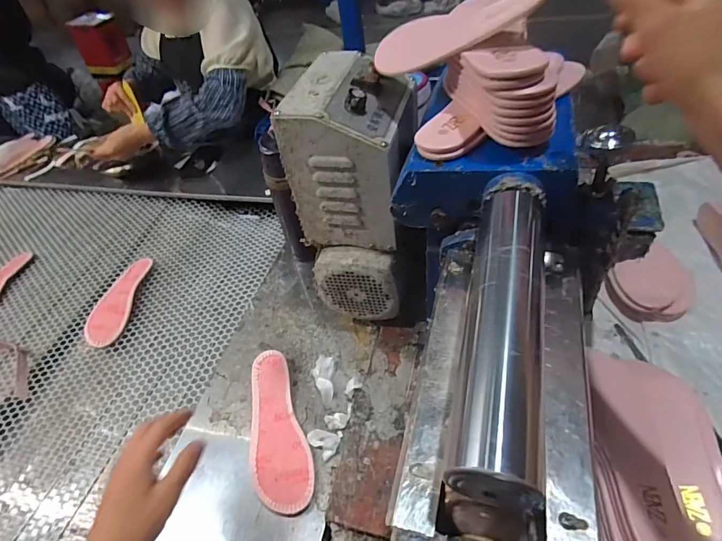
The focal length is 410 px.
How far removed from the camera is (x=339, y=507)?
511 millimetres

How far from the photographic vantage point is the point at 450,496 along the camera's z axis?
27.8 centimetres

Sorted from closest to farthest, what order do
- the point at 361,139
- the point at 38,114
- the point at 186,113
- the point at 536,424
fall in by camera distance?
the point at 536,424
the point at 361,139
the point at 186,113
the point at 38,114

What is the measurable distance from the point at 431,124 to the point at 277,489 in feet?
1.618

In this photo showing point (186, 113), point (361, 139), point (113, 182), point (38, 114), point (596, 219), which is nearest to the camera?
point (596, 219)

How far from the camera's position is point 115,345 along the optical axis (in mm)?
801

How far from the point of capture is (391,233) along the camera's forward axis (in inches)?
22.25

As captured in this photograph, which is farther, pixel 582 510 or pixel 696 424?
pixel 696 424

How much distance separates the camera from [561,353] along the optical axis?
1.115 ft

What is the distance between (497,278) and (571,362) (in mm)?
96

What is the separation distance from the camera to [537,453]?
9.14 inches

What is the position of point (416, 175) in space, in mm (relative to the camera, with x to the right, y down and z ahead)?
(56, -96, 419)

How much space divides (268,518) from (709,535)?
49.6 cm

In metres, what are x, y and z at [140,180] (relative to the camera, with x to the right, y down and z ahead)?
(-0.625, -0.256, 1.176)

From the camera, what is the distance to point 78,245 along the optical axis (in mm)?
1014

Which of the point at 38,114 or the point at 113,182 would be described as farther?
the point at 38,114

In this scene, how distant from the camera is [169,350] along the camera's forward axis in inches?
30.81

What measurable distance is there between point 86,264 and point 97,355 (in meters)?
0.281

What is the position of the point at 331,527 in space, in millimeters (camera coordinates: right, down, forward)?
(-36, 314, 506)

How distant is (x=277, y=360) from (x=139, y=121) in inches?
33.07

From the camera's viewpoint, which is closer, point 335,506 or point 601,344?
point 335,506

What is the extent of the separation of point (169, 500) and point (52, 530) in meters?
0.377

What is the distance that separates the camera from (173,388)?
72.3 cm
